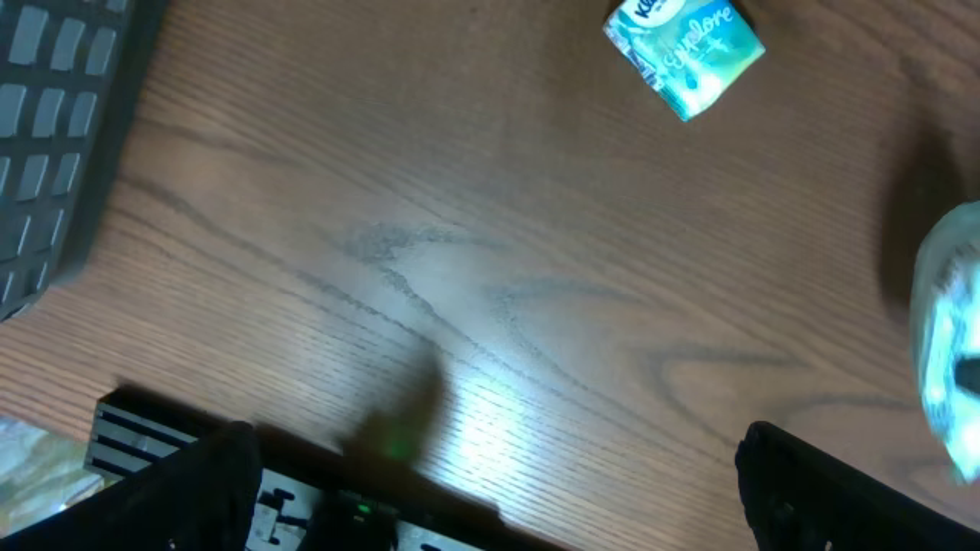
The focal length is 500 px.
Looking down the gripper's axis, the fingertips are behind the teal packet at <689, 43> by 226 mm.
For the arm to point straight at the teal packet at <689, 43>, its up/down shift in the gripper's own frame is 68 mm up.
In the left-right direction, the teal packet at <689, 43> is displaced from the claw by 107 mm to the right.
